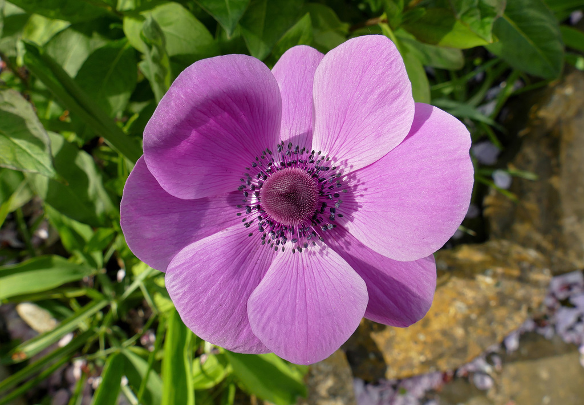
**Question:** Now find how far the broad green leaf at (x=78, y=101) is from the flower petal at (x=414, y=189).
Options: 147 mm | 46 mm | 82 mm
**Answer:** 82 mm

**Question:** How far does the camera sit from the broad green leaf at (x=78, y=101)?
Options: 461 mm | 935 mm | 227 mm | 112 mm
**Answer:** 112 mm

